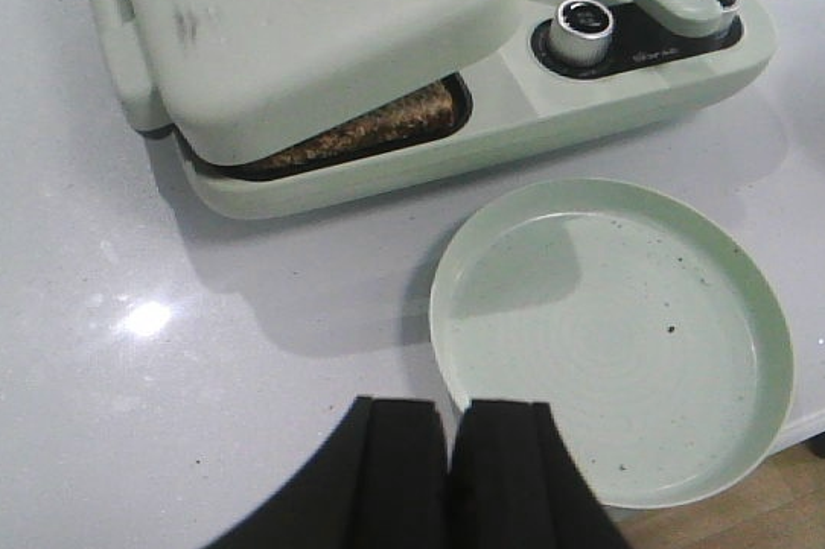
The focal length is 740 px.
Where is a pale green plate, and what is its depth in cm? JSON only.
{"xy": [589, 295], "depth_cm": 39.6}
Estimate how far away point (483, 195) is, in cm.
42.9
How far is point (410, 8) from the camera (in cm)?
31.5
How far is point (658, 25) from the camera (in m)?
0.43
